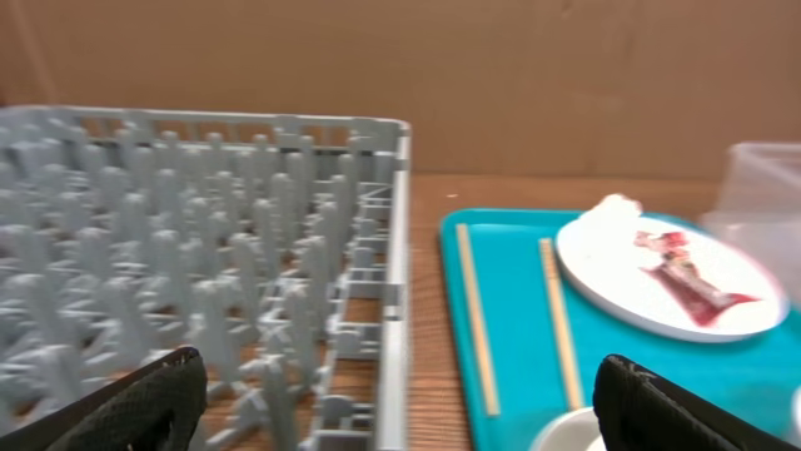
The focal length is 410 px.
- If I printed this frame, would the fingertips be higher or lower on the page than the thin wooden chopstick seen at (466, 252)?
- lower
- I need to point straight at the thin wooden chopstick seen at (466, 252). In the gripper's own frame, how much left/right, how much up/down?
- 6.7cm to the right and 14.0cm down
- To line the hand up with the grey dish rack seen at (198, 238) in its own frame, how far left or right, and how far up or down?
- 19.7cm to the left and 11.1cm down
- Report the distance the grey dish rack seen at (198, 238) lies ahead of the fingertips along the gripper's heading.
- about 27.6cm
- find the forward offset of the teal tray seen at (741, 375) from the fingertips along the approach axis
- about 15.1cm
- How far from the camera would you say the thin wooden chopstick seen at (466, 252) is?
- about 42.6cm
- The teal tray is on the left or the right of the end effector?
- right
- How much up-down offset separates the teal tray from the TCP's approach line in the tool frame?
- 16.0cm down
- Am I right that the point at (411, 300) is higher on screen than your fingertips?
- yes
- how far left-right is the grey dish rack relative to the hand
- 19.7cm to the left
